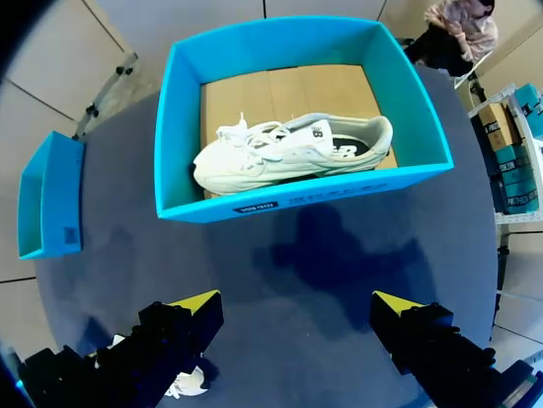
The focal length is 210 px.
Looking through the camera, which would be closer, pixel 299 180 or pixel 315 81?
pixel 299 180

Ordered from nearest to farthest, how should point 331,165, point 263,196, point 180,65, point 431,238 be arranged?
point 263,196, point 331,165, point 180,65, point 431,238

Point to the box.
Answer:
[293,202]

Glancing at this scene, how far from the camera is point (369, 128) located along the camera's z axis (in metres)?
0.253

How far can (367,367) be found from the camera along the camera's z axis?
28.5 cm

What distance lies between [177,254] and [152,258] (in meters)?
0.062

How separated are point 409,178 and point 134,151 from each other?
51.9cm

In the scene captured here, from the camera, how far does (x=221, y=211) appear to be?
25.7cm

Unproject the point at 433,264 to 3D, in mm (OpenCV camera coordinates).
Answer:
(315, 114, 302)

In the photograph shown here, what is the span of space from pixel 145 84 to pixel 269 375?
1.997 meters

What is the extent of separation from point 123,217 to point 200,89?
31.4cm

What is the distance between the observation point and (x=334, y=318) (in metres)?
0.308

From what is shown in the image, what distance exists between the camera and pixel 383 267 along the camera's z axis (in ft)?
1.026

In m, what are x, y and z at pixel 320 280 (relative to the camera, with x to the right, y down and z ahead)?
(0.079, 0.126, 0.320)

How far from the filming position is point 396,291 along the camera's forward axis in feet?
0.996

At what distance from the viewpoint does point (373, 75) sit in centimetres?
32.8

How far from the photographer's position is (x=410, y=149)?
0.919ft

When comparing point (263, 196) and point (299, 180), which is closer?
point (263, 196)
